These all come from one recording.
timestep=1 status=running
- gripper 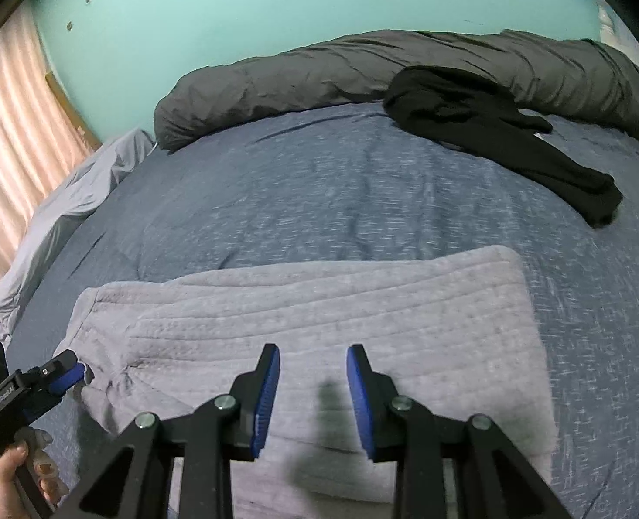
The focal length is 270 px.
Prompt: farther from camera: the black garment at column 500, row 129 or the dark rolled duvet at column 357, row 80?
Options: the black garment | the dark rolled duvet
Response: the dark rolled duvet

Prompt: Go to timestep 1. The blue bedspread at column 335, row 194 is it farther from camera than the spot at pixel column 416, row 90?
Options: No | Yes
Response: No

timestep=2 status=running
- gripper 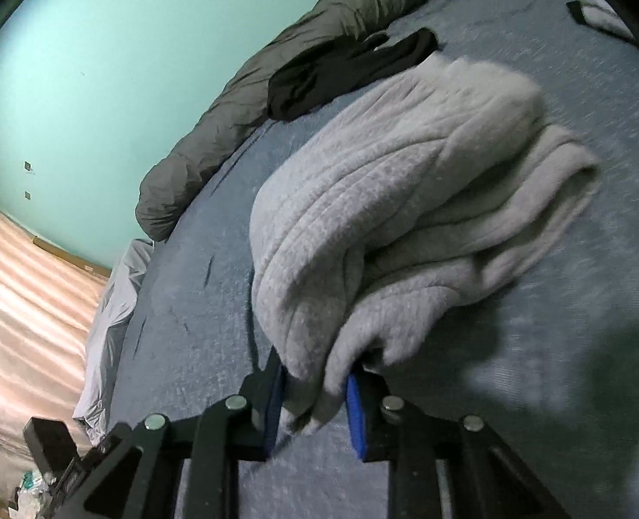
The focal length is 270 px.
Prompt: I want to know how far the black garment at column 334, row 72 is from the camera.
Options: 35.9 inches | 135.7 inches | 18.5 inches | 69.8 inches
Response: 18.5 inches

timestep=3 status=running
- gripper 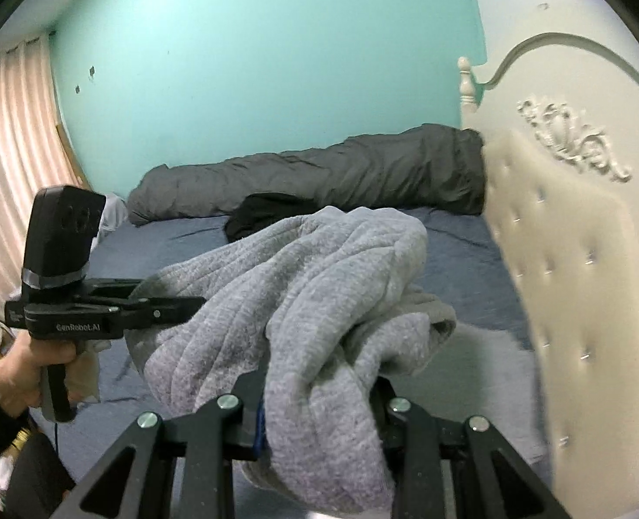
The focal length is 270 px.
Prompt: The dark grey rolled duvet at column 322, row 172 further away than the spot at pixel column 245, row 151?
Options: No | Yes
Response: No

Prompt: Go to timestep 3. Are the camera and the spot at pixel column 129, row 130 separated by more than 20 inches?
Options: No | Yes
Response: Yes

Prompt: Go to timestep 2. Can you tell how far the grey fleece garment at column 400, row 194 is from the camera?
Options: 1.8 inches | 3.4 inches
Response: 3.4 inches

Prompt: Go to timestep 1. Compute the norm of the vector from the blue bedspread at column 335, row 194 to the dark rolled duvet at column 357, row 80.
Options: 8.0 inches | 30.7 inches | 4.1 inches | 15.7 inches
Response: 15.7 inches

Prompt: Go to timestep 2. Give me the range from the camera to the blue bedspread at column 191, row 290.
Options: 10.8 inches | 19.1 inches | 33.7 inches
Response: 19.1 inches

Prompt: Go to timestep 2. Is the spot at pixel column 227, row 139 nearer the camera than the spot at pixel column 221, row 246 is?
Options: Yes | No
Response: No

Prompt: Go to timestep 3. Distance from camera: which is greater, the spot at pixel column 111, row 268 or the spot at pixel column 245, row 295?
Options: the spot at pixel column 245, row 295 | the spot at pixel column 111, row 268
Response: the spot at pixel column 111, row 268

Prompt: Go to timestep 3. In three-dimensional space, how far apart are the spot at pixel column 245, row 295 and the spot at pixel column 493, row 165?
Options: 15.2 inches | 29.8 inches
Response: 29.8 inches

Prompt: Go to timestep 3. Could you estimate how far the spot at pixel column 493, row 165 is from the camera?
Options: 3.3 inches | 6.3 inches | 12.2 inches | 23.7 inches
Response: 23.7 inches

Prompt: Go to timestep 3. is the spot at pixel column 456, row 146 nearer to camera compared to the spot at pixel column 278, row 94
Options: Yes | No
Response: Yes

